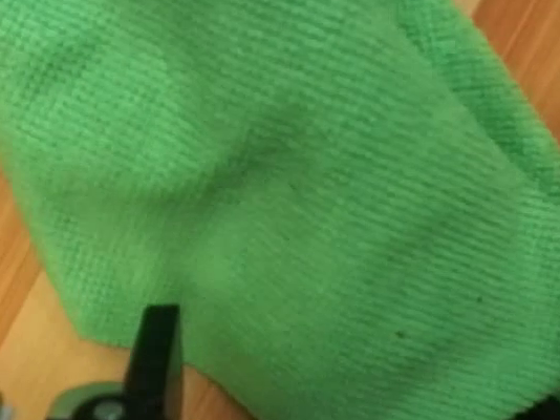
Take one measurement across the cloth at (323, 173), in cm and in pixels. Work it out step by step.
Physical size ≈ 10.5 cm
Opposite edges: (95, 338), (491, 52)
Size in pixels = √((491 - 95)² + (338 - 52)²) = 488 px
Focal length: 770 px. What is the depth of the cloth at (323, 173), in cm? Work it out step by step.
Depth = focal length × physical size / size in pixels = 770 × 10.5 / 488 = 16.6 cm
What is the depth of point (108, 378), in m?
0.175
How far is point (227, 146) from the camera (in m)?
0.151
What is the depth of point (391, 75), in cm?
14.7
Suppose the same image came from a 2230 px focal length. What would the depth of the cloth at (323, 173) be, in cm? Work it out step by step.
Depth = focal length × physical size / size in pixels = 2230 × 10.5 / 488 = 48.0 cm
